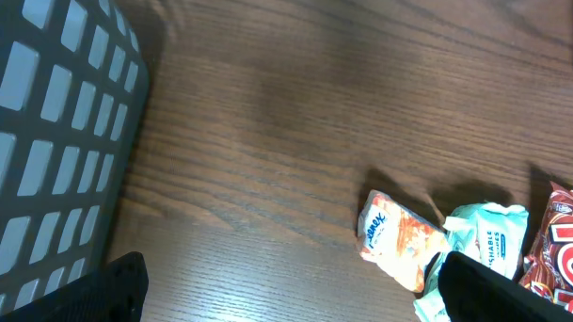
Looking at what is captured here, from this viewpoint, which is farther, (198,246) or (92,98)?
(198,246)

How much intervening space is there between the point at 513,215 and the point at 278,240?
0.603ft

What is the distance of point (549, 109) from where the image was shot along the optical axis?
26.6 cm

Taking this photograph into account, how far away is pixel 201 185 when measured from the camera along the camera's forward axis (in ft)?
0.85

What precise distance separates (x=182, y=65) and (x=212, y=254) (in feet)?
0.54

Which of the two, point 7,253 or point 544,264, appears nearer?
point 7,253

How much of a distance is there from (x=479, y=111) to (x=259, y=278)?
24.0 centimetres

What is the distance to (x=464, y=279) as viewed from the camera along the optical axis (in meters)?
0.08

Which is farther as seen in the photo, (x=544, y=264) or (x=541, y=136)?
(x=541, y=136)

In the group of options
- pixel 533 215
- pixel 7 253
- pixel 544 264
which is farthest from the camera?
pixel 533 215

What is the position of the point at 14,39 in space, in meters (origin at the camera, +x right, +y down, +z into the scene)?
(-0.104, -0.047, 0.118)

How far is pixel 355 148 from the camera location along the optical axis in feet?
0.86

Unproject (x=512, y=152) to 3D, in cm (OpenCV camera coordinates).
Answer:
(19.9, -0.7, 26.2)

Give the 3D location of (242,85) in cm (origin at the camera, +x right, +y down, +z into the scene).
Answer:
(-3.9, -6.6, 26.9)

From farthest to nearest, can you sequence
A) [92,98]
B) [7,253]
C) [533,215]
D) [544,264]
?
[533,215] > [544,264] > [92,98] > [7,253]

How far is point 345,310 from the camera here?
0.25 metres

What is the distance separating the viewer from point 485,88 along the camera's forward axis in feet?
0.88

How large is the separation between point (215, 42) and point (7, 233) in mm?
203

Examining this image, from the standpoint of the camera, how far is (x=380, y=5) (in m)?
0.28

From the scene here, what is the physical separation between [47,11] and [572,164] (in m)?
0.38

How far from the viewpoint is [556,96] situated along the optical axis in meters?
0.27

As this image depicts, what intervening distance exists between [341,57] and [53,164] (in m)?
0.22

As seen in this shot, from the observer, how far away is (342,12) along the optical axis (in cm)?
27.6
